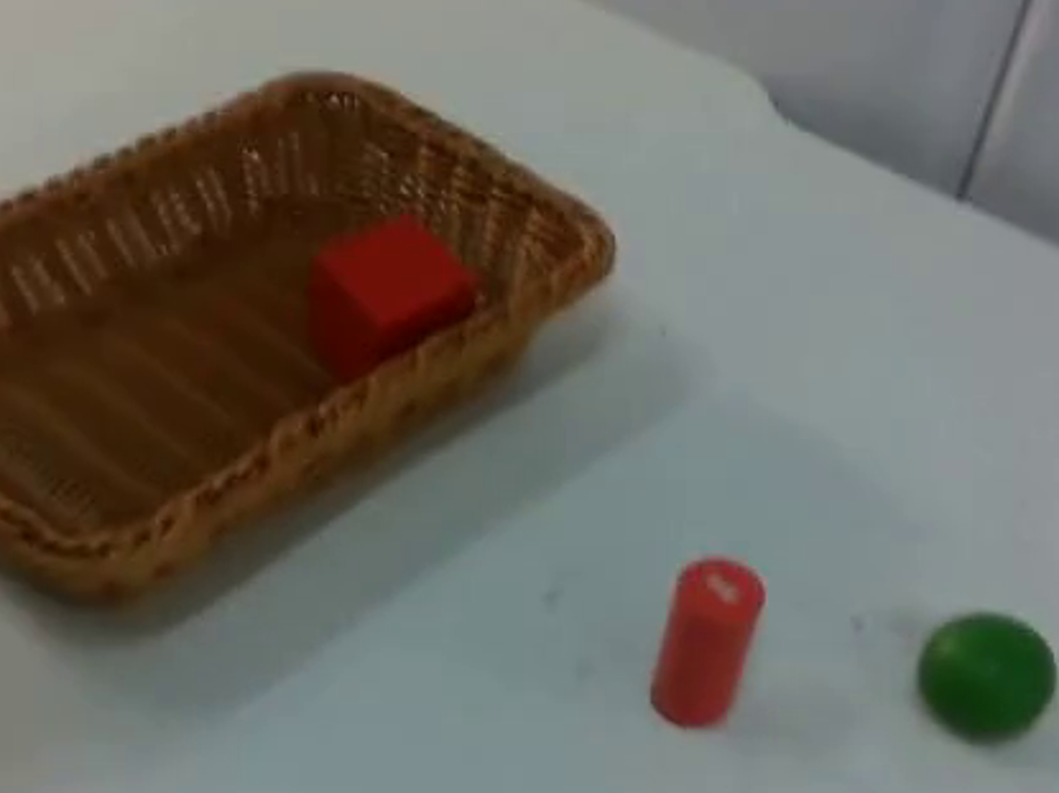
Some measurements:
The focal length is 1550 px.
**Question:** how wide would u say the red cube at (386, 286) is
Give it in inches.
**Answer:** It measures about 2.6 in.

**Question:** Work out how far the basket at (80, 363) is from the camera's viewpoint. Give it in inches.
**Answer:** It's roughly 25.3 in from the lens.

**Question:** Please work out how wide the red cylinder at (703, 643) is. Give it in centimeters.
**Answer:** That'd be about 2.6 cm.

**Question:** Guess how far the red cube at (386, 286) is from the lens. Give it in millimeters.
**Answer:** It's 601 mm away.

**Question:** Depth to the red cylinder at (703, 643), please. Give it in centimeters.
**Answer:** I'd say 50.7 cm.

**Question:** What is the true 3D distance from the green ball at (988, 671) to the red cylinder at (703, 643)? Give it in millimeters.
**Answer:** I'd say 98 mm.

